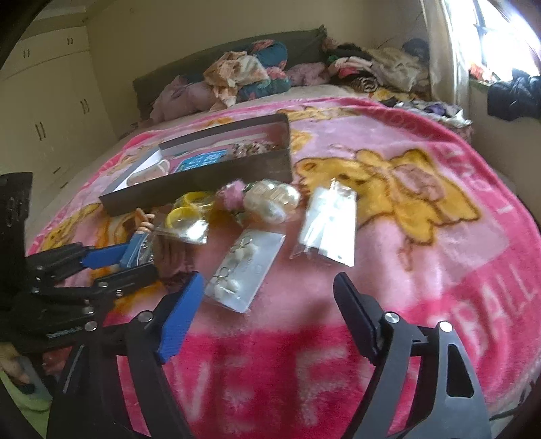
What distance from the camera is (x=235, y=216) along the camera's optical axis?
0.589 feet

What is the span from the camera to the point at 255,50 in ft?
3.560

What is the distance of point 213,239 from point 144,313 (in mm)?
118

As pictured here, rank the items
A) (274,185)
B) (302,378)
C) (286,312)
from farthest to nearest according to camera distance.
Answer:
1. (274,185)
2. (286,312)
3. (302,378)

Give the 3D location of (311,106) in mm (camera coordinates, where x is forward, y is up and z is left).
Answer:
(560, 352, -130)

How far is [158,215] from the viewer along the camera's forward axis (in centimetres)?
20.9

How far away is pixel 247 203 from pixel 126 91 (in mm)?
2970

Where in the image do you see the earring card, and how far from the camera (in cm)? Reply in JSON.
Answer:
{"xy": [245, 270], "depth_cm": 13.8}

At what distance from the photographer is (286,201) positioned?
161 mm

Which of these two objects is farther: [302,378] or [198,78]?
[198,78]

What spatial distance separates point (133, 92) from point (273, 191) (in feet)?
9.553

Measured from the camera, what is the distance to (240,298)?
0.407 feet

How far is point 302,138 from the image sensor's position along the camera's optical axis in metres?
0.337

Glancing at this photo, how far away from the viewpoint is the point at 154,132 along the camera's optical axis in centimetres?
75.3

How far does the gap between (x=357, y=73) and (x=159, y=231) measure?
5.491 ft

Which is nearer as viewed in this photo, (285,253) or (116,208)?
(285,253)

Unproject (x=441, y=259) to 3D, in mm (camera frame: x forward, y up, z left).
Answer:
(122, -31, -138)

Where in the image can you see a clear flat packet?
(326, 226)

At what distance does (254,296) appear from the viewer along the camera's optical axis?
12.4 cm
